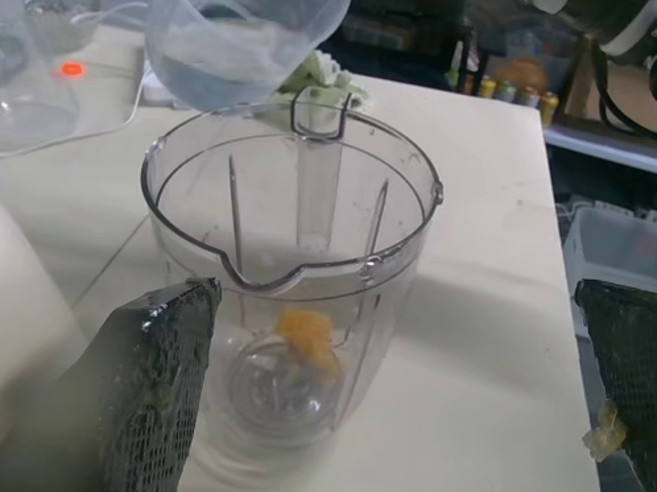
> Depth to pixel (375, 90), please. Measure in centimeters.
72.1 centimetres
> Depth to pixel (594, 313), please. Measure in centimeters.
8.9 centimetres
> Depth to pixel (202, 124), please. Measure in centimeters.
24.5 centimetres
